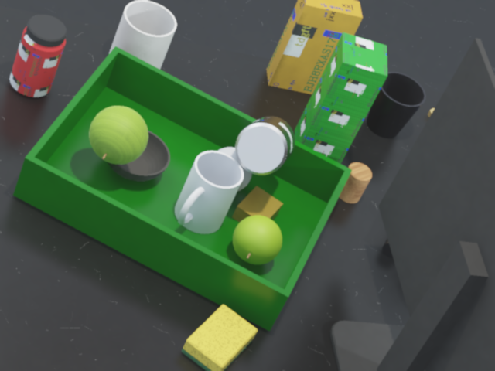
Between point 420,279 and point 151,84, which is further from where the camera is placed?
point 151,84

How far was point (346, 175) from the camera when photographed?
84.52 inches

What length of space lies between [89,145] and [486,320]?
0.661 meters

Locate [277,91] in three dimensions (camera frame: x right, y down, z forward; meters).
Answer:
(0.048, -0.152, 2.351)

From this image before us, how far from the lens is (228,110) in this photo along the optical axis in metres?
2.162

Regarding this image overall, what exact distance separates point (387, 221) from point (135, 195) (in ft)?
1.185

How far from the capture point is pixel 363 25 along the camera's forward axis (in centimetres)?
416.0

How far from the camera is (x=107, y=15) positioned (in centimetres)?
380.4

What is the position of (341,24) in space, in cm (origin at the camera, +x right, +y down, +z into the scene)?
(14.7, -25.2, 227.2)

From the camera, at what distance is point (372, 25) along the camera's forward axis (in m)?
4.171

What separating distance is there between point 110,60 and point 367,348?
0.570 metres

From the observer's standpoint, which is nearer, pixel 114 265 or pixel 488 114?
pixel 488 114

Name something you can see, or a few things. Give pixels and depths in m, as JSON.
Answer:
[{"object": "box", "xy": [311, 42], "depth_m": 2.294}, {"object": "jar", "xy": [38, 56], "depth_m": 2.087}]

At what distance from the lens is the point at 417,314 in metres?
1.893

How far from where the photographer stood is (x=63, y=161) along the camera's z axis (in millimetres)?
2074

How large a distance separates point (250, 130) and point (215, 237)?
165 millimetres

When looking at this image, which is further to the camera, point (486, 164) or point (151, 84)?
point (151, 84)

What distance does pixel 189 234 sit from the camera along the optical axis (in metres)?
2.057
